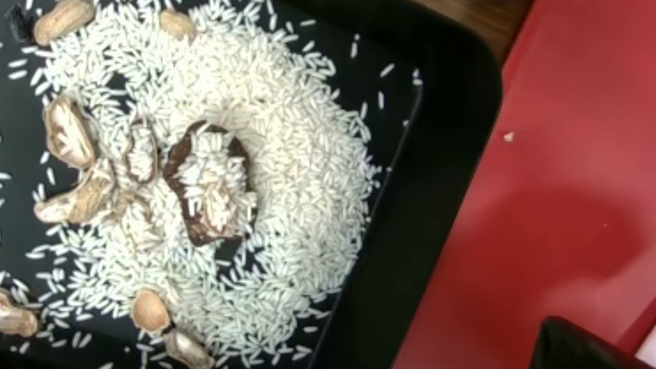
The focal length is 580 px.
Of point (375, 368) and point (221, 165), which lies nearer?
point (221, 165)

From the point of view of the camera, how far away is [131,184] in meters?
0.209

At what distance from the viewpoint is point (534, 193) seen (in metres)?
0.271

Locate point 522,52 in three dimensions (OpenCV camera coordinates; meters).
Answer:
(0.082, -0.057, 0.253)

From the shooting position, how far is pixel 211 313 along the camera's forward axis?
0.234 m

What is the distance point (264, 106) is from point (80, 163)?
2.82 inches

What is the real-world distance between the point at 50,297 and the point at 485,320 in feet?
0.626

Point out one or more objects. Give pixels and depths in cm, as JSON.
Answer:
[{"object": "food scraps", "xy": [195, 179], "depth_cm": 19.2}]

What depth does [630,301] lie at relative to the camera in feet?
0.993

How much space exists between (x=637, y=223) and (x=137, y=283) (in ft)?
0.767

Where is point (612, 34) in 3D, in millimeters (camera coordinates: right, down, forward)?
(125, -67, 266)

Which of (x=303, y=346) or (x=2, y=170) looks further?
(x=303, y=346)

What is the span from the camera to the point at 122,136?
0.205m

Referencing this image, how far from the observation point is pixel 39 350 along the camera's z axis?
0.216 meters

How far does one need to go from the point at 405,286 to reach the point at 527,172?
8.6 cm

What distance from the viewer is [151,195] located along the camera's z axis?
0.691 feet

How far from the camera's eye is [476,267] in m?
0.271

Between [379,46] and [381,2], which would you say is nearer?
[381,2]
